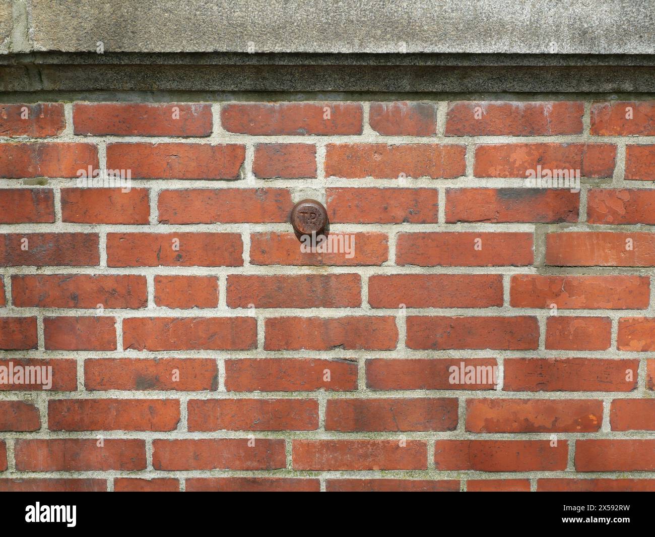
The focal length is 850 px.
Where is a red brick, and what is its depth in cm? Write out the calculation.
Position in the image: (292, 118)
Edge pixels: (220, 118), (362, 119)
Size in the image = sqrt((362 - 220)^2 + (119 - 118)^2) = 142 px
Real size ≈ 21.8 cm
Depth = focal length * real size / size in the image = 850 * 21.8 / 142 = 130.5 cm
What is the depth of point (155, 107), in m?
1.302
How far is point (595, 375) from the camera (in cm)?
133.1
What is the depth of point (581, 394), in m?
1.335
